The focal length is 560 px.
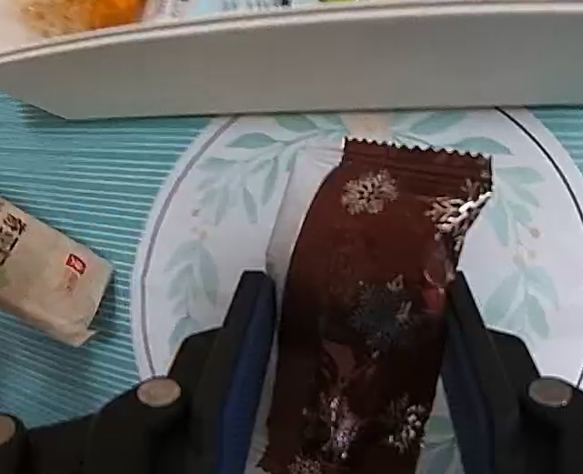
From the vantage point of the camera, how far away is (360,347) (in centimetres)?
10.7

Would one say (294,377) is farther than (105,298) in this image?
No

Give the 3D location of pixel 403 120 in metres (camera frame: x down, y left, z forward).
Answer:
(-0.047, -0.045, 0.219)

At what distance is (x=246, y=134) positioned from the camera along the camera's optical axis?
0.246 meters

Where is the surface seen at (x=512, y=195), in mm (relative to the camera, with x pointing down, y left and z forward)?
(-14, -84, 200)

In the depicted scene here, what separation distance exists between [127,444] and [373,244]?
0.201 ft

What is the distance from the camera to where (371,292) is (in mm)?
107

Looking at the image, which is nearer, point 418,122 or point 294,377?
point 294,377

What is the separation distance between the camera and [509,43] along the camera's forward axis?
148 millimetres

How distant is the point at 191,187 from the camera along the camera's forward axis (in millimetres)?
251

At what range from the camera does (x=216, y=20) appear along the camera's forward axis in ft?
0.517

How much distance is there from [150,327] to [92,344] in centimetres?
3.6

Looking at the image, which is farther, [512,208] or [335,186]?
[512,208]

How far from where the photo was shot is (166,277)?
0.814 ft

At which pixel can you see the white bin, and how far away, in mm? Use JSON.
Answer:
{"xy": [312, 60], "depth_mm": 175}

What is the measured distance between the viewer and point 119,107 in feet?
0.805

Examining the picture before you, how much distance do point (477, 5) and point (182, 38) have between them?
9.1 cm
